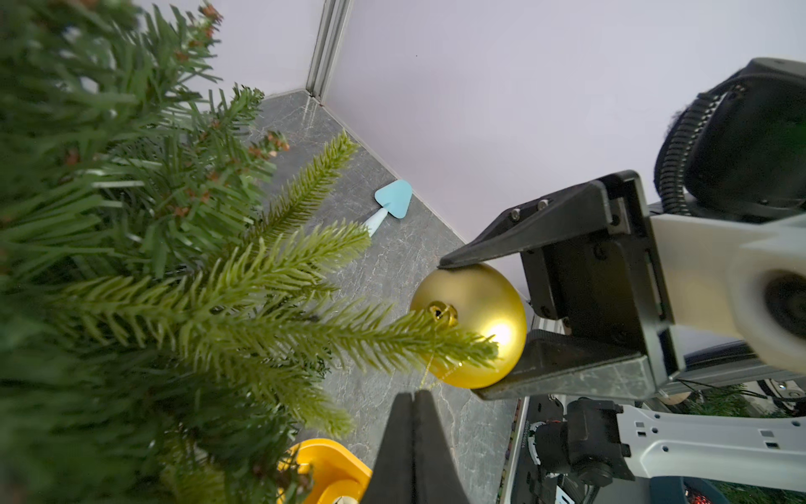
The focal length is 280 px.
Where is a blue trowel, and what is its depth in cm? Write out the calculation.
Position in the image: (393, 195)
Edges: (378, 190), (393, 216)
Size in the image = √((393 − 378)² + (216 − 190)²) = 30 px
Real size ≈ 6.0 cm
Depth = focal length × real size ÷ size in the image = 280 × 6.0 ÷ 30 = 56.0 cm
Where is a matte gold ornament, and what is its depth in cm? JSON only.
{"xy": [468, 295], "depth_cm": 10.8}
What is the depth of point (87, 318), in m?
0.089
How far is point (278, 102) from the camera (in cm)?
57.1
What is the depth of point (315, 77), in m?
0.645
